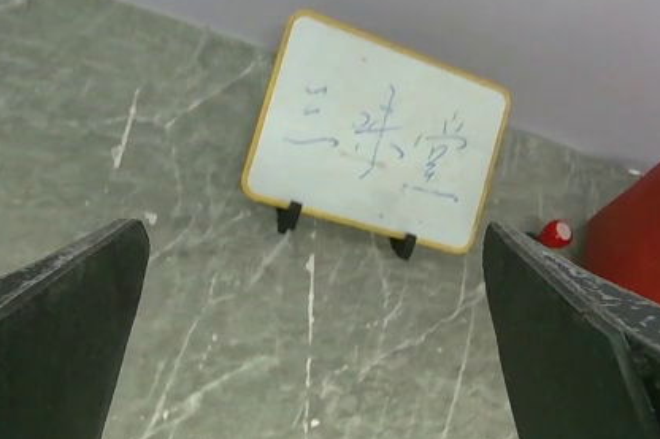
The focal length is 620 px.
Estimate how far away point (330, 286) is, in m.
0.685
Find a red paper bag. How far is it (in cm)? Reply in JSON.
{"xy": [657, 259], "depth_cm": 66.1}
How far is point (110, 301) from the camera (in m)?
0.135
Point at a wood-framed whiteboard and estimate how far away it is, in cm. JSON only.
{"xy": [375, 132], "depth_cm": 70.9}
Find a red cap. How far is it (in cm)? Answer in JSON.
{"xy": [556, 233], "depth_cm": 77.7}
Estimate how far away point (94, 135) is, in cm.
64.6
